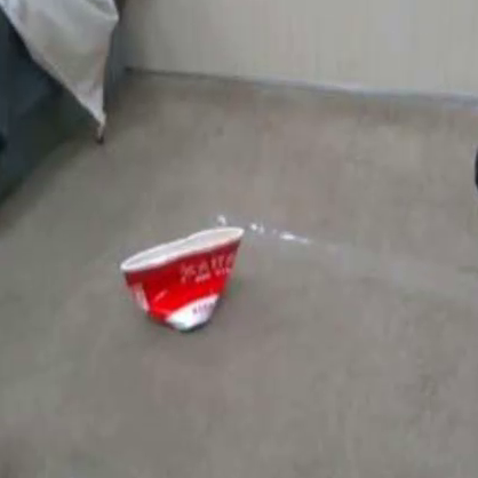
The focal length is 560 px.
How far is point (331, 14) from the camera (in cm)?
112.2
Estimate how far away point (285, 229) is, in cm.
84.9
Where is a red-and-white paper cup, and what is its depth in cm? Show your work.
Position in the image: (180, 277)
Opposite edges: (135, 300), (232, 268)
Size in pixels = √((232 − 135)² + (300 − 268)²) = 102 px
True size ≈ 12.8 cm
Distance = focal length × true size / size in pixels = 560 × 12.8 / 102 = 70.3 cm
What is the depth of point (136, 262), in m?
0.687
